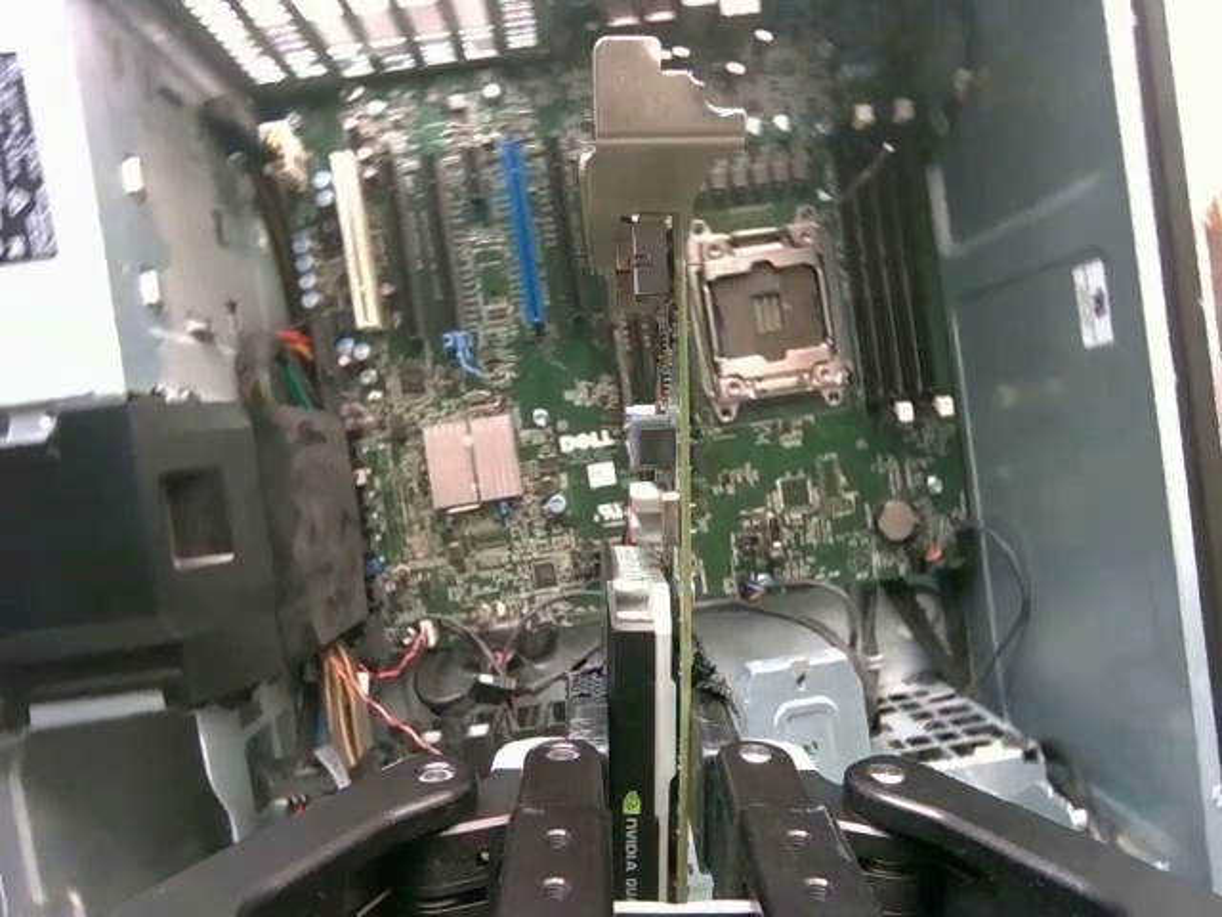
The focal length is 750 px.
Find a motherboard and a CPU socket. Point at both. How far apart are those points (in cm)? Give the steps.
Motherboard: at (489, 371), depth ≈ 37.9 cm
CPU socket: at (766, 295), depth ≈ 38.0 cm
Difference in the image plane ≈ 14.5 cm
Depth difference = 38.0 - 37.9 = 0.1 cm
Total distance = √(difference in the image plane² + depth difference²) = √(14.5² + 0.1²) = 14.5 cm
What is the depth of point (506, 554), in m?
0.38
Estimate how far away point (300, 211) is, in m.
0.37
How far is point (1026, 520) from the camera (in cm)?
34.1
